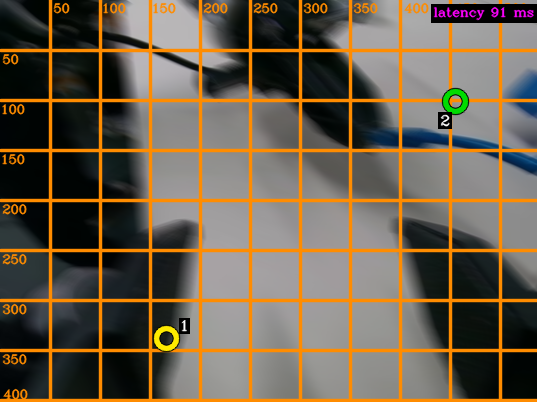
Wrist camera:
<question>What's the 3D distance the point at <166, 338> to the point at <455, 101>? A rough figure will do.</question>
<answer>27 cm</answer>
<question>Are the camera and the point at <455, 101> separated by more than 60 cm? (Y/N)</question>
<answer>N</answer>
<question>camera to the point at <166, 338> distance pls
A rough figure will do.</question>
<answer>7 cm</answer>
